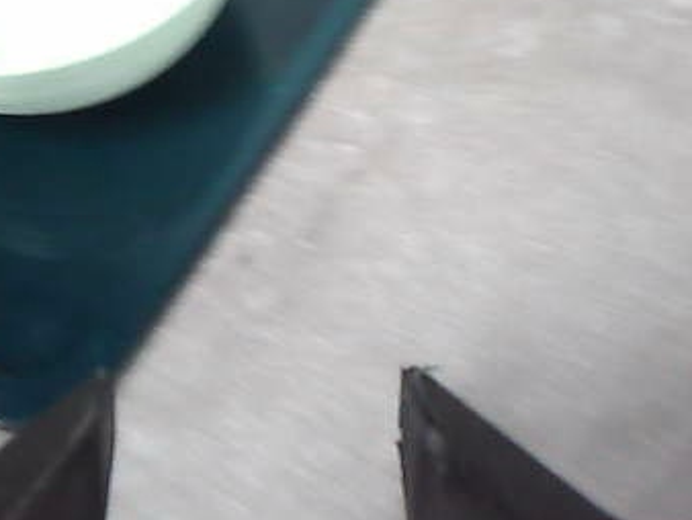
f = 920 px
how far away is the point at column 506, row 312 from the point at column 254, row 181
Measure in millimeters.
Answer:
84 mm
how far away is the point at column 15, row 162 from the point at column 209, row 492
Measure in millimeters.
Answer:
117 mm
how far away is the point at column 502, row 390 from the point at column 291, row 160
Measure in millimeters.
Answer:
92 mm
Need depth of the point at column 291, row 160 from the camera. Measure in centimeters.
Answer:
28.7 cm
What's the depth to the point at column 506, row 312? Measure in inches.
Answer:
10.6 in
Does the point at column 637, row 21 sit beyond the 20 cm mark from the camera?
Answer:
yes
